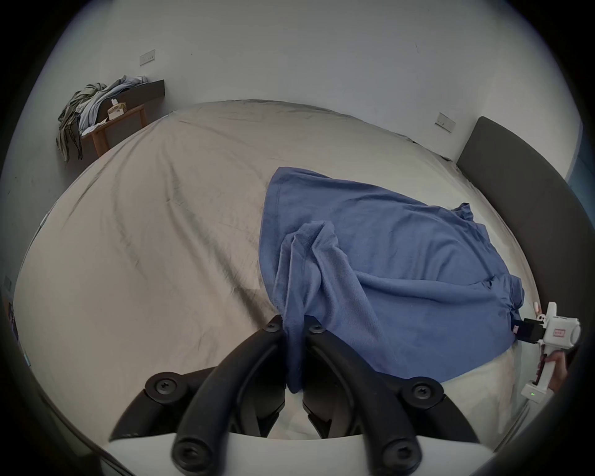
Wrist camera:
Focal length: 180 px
1. Give me the depth of the point at column 273, row 337. Measure in centimeters. Format: JSON
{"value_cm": 8.0}
2. distance the point at column 257, row 219 and the point at column 415, row 290
Measure in centimeters. Format: JSON
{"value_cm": 23.7}
3. Find the distance between the point at column 284, row 201 and the camera. Measure in centimeters. Format: JSON
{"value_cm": 26.9}
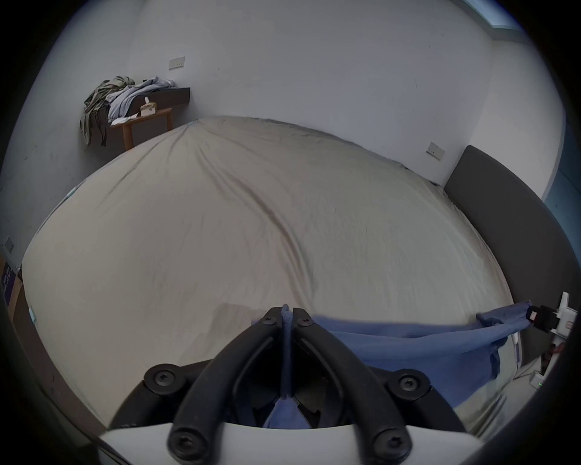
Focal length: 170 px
4. Give me the depth of the point at column 196, row 267. Measure in centimeters. Format: JSON
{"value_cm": 23.4}
5. distance the point at column 398, row 285 and the point at column 259, row 335
Measure in centimeters. Format: JSON
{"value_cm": 31.7}
6. Find the distance between the point at column 259, row 335 and the camera. Measure in centimeters. Format: JSON
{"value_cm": 7.4}
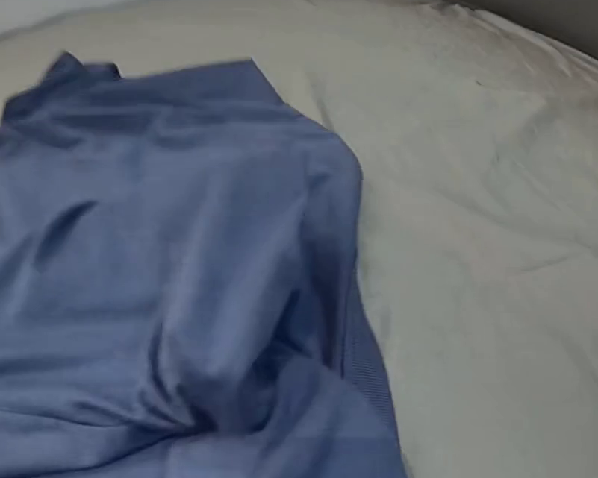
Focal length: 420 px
7. Give me the depth of the point at column 360, row 351. Measure in centimeters. Format: JSON
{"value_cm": 13.2}
8. distance the point at column 293, row 12 and the point at column 319, row 383
Measure in centimeters. Format: JSON
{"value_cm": 61.3}
9. Find the distance between the point at column 26, row 130 and the camera. Measure in centimeters. Format: JSON
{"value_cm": 28.2}
